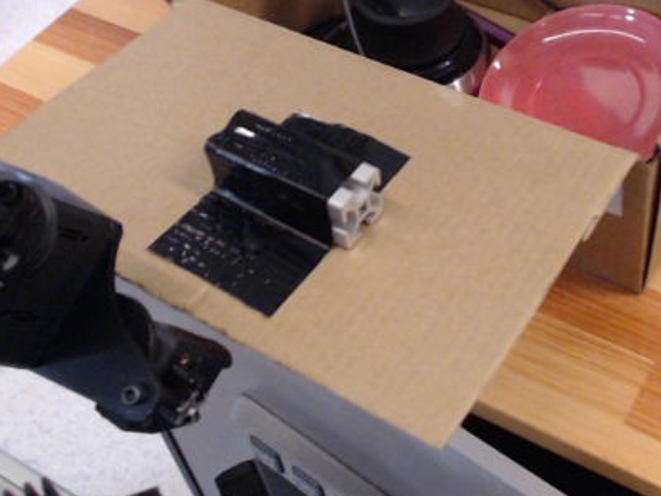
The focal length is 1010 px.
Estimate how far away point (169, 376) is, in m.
0.29
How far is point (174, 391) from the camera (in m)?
0.28
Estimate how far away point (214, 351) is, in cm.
31.3
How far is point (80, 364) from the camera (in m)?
0.28
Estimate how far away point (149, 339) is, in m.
0.29
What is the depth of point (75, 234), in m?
0.27
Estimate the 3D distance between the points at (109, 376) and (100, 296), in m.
0.02
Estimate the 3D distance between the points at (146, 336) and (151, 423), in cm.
2.6
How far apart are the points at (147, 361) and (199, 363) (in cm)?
1.9
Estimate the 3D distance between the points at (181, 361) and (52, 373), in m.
0.04
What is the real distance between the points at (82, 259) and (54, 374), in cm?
3.2
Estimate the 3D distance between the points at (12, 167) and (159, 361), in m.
0.07
